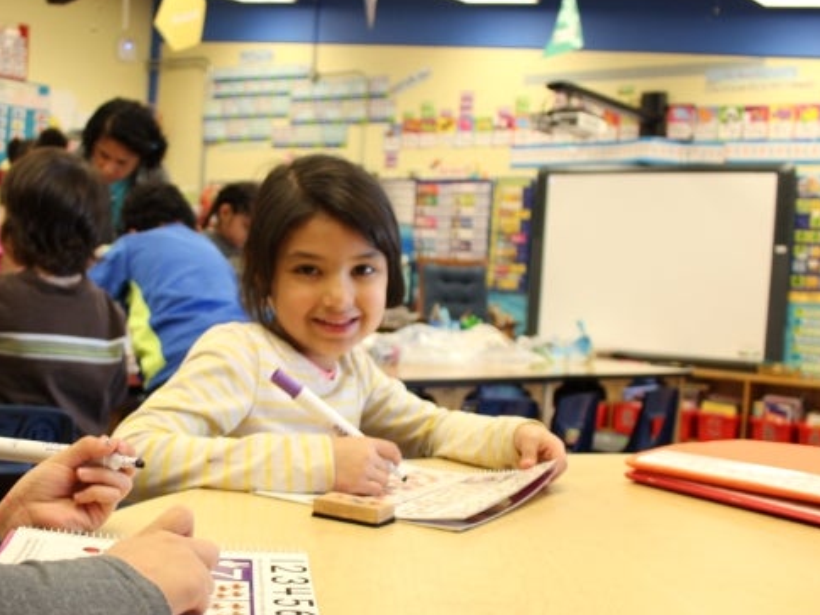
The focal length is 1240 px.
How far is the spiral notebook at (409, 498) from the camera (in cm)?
143.3
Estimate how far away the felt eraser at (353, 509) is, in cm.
133.0
